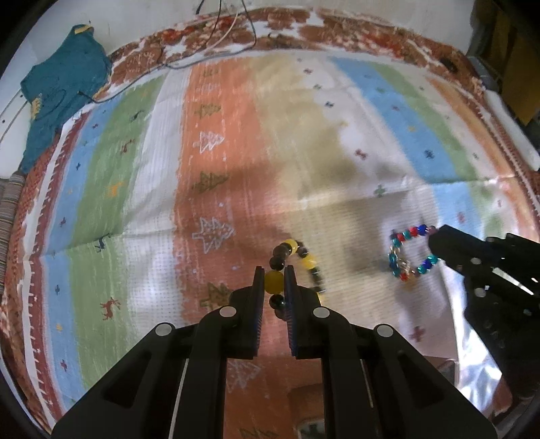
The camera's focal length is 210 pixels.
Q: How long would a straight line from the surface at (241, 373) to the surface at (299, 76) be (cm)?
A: 45.0 centimeters
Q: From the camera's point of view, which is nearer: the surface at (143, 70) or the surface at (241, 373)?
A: the surface at (241, 373)
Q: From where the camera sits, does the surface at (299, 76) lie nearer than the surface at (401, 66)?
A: yes
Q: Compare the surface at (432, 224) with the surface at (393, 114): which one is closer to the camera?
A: the surface at (432, 224)
